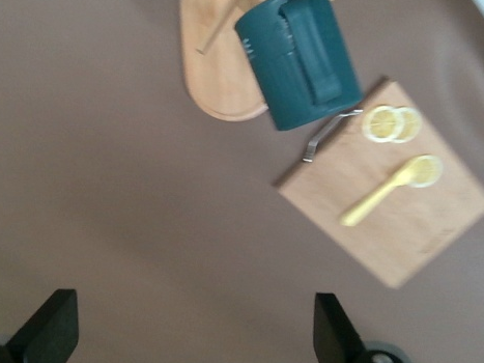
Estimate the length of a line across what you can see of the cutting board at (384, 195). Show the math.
Actual span: about 23.9 cm
Opposite edges: (337, 242), (442, 139)
Span in the image = sqrt((442 - 337)^2 + (242 - 139)^2) = 147 px
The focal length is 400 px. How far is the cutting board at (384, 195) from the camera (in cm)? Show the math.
Distance from the camera = focal length * actual span / span in the image = 400 * 23.9 / 147 = 65.0 cm
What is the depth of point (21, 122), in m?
0.55
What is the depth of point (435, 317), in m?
0.82
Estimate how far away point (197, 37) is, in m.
0.53
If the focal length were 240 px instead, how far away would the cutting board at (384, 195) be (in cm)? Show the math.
Distance from the camera = focal length * actual span / span in the image = 240 * 23.9 / 147 = 39.0 cm
